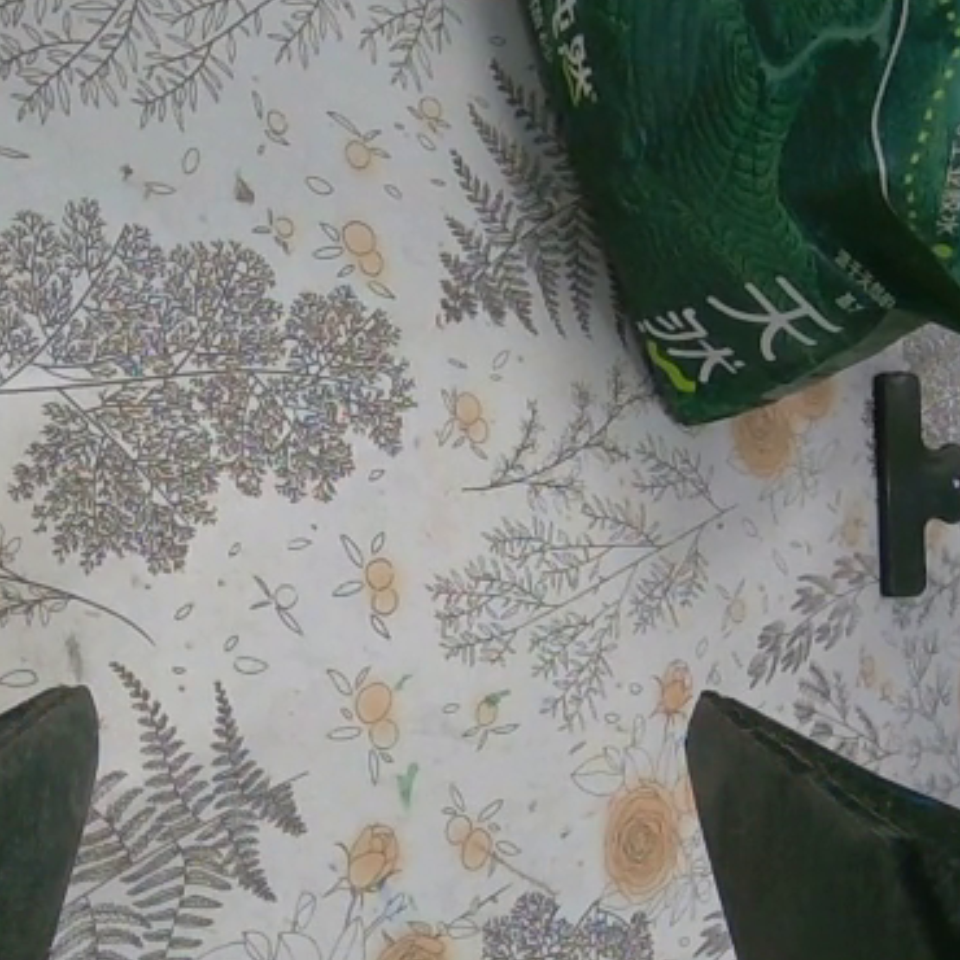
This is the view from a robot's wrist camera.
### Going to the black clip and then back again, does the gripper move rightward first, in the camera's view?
yes

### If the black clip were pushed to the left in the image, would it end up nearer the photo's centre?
yes

